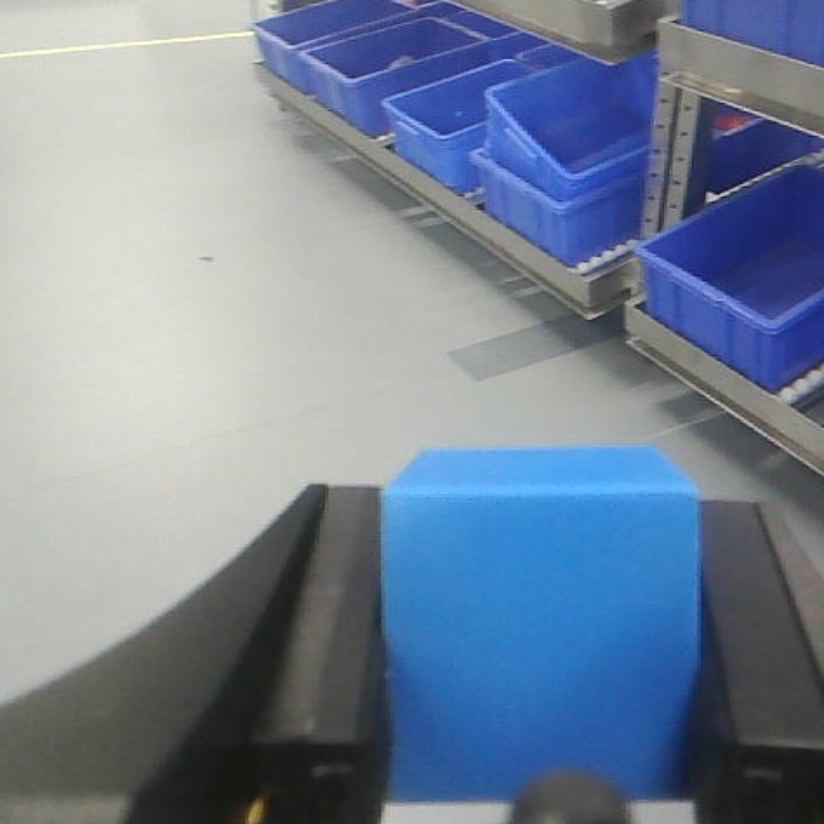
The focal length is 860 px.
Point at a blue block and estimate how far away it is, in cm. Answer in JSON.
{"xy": [543, 567], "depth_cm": 9.5}
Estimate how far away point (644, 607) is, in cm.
9.5
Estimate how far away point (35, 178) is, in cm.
248.0
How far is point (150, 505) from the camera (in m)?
1.449
